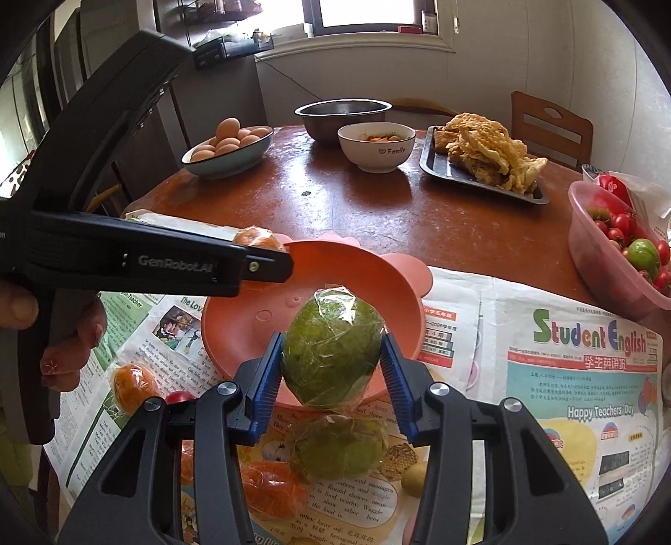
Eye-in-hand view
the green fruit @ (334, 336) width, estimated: 40mm.
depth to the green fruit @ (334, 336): 97mm.
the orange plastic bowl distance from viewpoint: 186mm.
